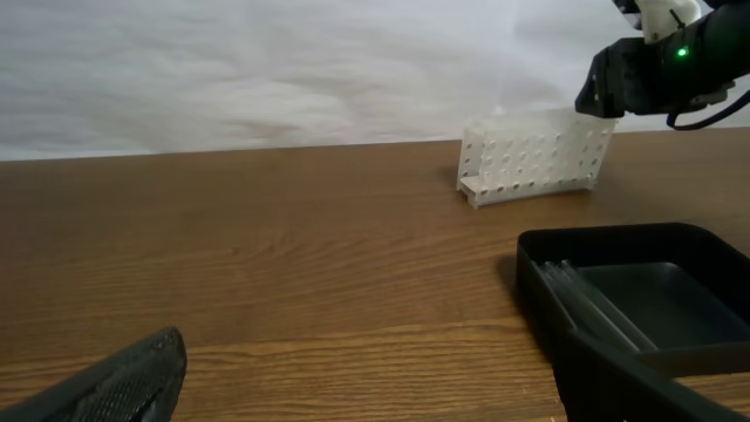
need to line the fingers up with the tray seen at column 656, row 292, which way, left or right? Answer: Right
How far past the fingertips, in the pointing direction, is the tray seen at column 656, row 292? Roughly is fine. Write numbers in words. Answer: Two hundred six millimetres
